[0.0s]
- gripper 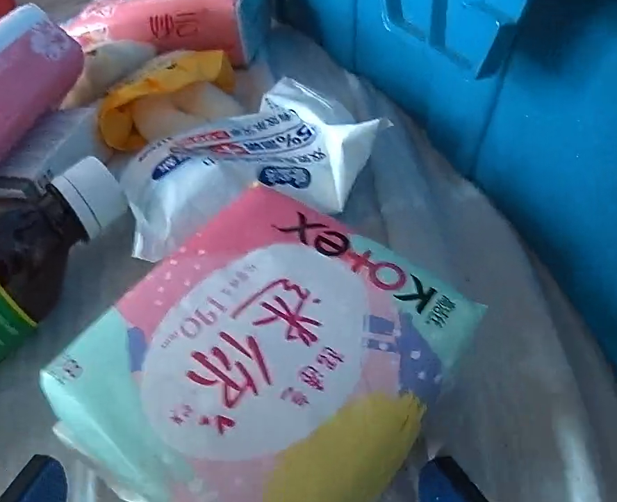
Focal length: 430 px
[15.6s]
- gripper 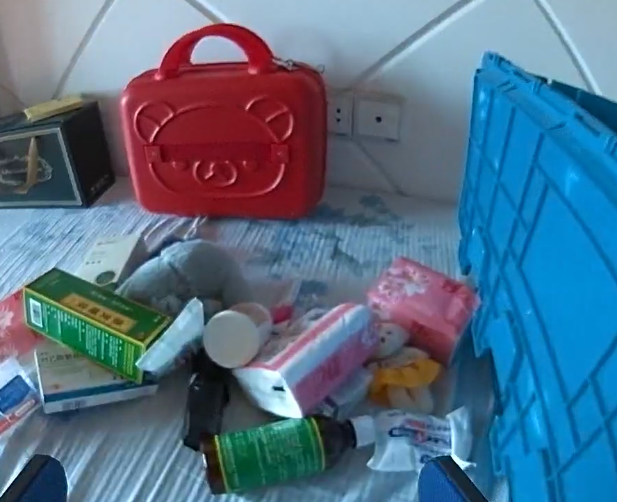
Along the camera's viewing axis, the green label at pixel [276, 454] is 0.302 m out.
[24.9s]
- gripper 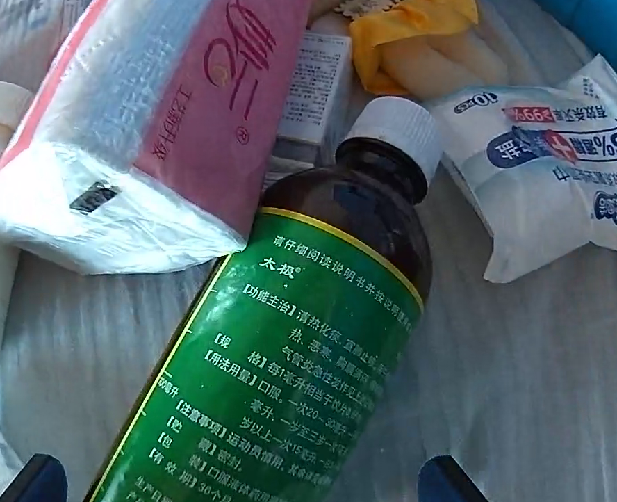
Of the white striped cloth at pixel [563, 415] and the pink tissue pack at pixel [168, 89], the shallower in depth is the pink tissue pack.
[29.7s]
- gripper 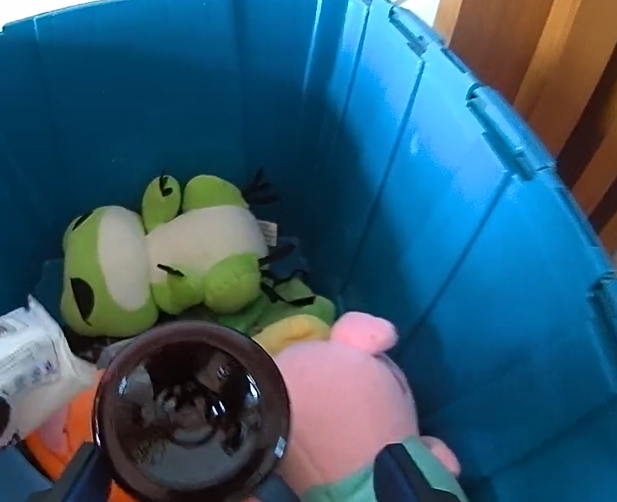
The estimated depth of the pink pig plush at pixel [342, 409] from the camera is 0.183 m.
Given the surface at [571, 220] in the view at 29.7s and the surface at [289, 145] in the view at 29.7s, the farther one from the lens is the surface at [289, 145] in the view at 29.7s.
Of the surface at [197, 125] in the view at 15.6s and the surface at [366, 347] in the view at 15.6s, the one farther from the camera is the surface at [197, 125] in the view at 15.6s.
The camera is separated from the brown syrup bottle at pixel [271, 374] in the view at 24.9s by 0.076 m.
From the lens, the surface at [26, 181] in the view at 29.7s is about 0.357 m away.
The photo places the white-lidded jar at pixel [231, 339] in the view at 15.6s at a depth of 0.367 m.
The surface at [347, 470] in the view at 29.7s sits 0.167 m from the camera.
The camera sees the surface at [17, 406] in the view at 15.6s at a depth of 0.328 m.
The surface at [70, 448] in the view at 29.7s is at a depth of 0.175 m.
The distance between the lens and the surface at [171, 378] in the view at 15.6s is 0.391 m.
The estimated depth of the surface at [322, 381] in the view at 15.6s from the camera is 0.346 m.
